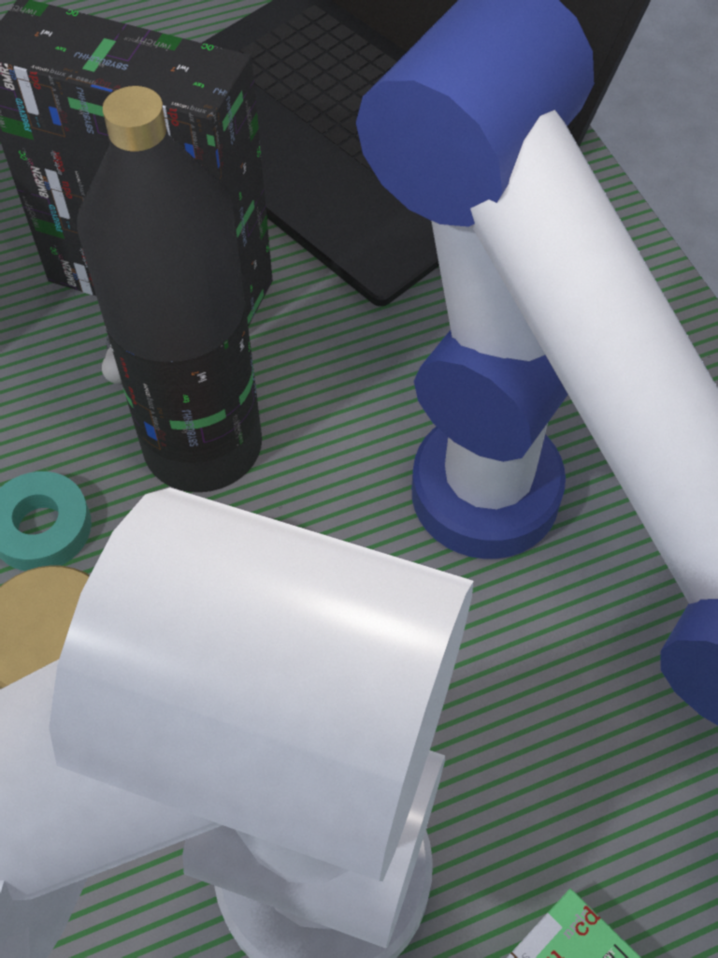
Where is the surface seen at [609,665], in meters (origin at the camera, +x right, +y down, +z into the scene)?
(0.164, 0.122, 0.769)

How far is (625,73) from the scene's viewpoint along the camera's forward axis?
2.060 meters

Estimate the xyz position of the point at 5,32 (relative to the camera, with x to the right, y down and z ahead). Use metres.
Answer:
(-0.230, -0.290, 0.761)

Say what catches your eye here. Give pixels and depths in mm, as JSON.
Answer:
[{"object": "bottle", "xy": [171, 298], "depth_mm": 656}]

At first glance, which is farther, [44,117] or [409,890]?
[44,117]

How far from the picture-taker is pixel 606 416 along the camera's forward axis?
0.544 m

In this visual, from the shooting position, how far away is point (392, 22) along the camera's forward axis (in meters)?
1.063

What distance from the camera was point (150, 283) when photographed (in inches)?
25.32

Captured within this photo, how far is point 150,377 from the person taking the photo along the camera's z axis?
721 millimetres

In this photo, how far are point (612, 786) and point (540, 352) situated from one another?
0.276 m

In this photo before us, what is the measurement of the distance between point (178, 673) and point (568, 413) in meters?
0.590

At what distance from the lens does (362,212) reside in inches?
37.81

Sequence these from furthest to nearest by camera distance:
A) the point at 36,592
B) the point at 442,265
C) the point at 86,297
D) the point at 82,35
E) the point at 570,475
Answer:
the point at 86,297 > the point at 570,475 > the point at 82,35 > the point at 36,592 > the point at 442,265

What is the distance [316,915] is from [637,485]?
9.97 inches

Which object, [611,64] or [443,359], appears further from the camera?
[611,64]

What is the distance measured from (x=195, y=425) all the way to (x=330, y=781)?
0.467 metres

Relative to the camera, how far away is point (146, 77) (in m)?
0.739

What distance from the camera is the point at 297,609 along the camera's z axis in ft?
1.094
